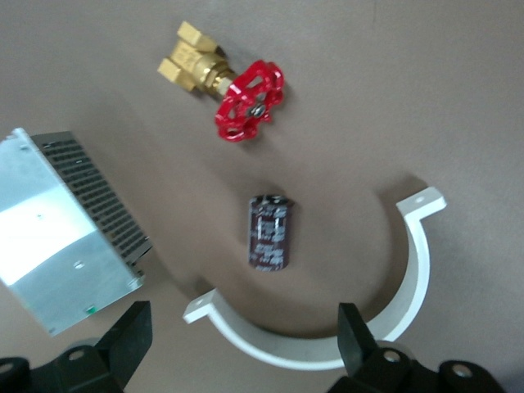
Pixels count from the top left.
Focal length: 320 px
camera-frame move from the red handle @ <251, 94> to the red-wheeled brass valve @ <193, 65>: 3.5 centimetres left, 2.3 centimetres up and 1.8 centimetres forward
Direction to move the gripper sideways, away from the dark maroon electrolytic capacitor: left.
The answer for where the dark maroon electrolytic capacitor is vertically in the image relative to the red handle is down.
